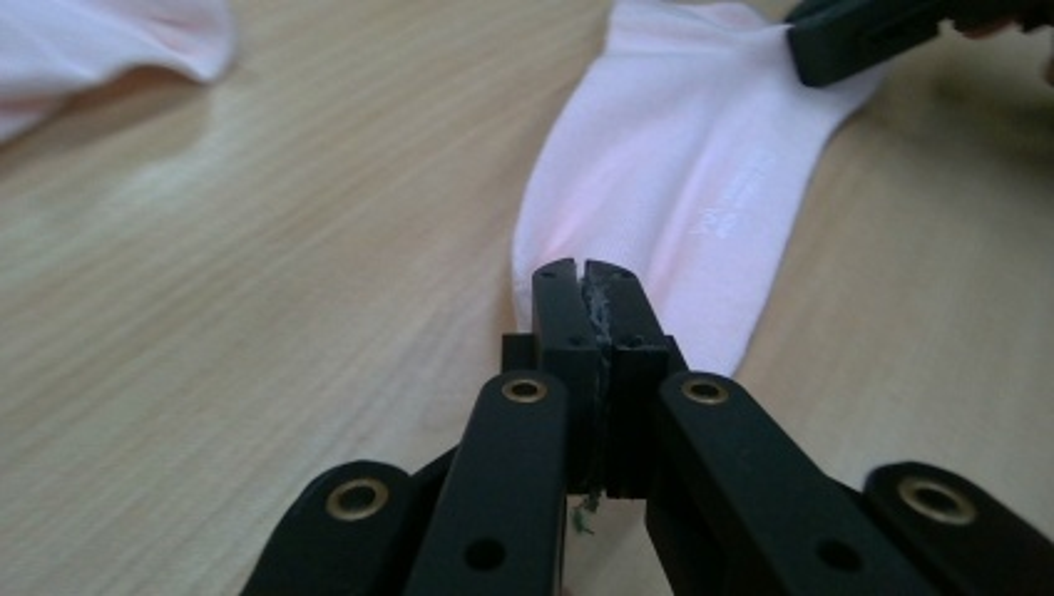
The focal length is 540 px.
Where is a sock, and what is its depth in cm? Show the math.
Pixel: (677, 175)
Opposite edges: (555, 123), (786, 238)
Size in the image = sqrt((786 - 555)^2 + (238 - 123)^2) = 258 px
Real size ≈ 7.0 cm
Distance from the camera = focal length * real size / size in the image = 540 * 7.0 / 258 = 14.7 cm
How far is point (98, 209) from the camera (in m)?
0.12
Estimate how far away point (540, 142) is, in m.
0.16
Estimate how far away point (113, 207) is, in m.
0.13
